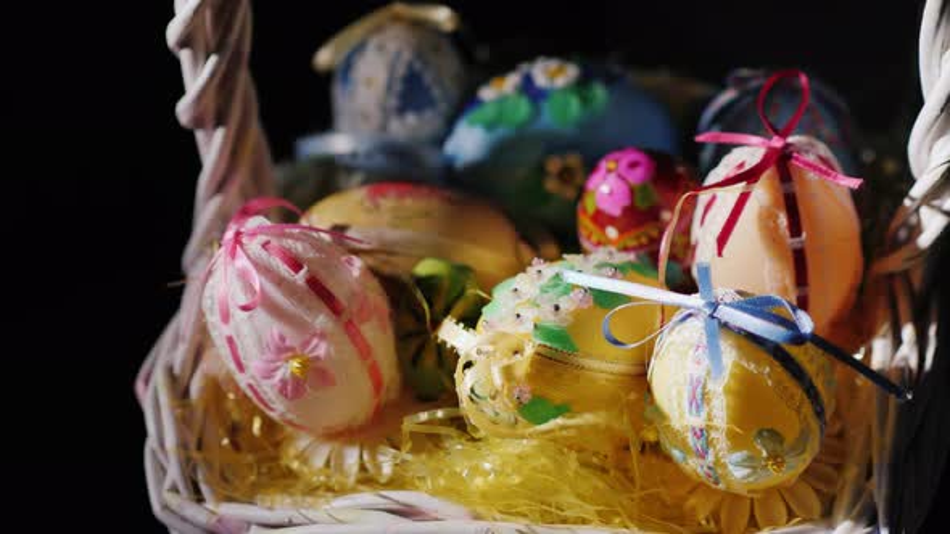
1. Teleop here, how wide is the decorative egg with beads near x=551, y=134 so I can set the jaws?
Options: 46cm | 24cm | 6cm | 12cm
6cm
2. If you measured from the camera, would the easter egg near x=424, y=229 or the gold decorated egg near x=557, y=356 be closer?
Options: the gold decorated egg | the easter egg
the gold decorated egg
3. Estimate the physical length of the easter egg near x=424, y=229 from the picture.
Options: 15cm | 53cm | 28cm | 8cm
8cm
4. 3cm of clearance, enough for the gold decorated egg near x=557, y=356?
Options: Yes | No
No
5. the pink egg with flowers near x=300, y=324, width
Options: 5cm | 11cm
5cm
